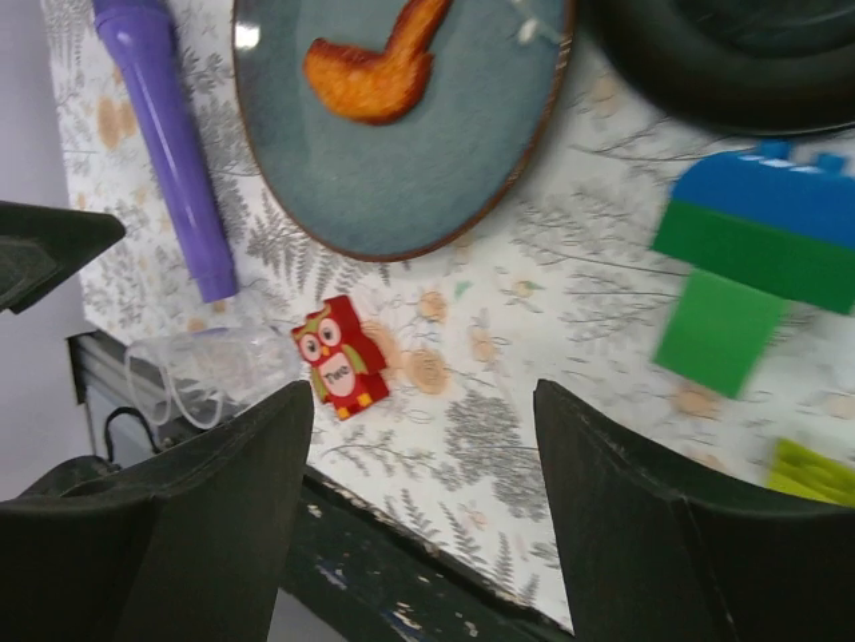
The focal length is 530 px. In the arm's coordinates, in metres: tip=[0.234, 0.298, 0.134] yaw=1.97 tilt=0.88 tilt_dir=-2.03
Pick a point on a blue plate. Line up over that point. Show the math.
Blue plate: at (388, 193)
Going straight down, the gripper lands at: (588, 319)
Error right in the picture ≈ -0.107 m
Error up in the picture ≈ 0.056 m
Picture right, in the arm's axes = (cos(yaw), sin(yaw)) = (cos(1.97), sin(1.97)) = (-0.389, 0.921)
Picture up, in the arm's axes = (-sin(yaw), cos(yaw)) = (-0.921, -0.389)
Move = error right × picture right + error up × picture up = -0.107 × (-0.389, 0.921) + 0.056 × (-0.921, -0.389) = (-0.010, -0.120) m
Goal = tip + move = (0.234, 0.298) + (-0.010, -0.120) = (0.224, 0.178) m
Distance to move = √((-0.010)² + (-0.120)²) = 0.120 m
Lined up to begin with (within 0.02 m)? 0.120 ≥ 0.02, so no
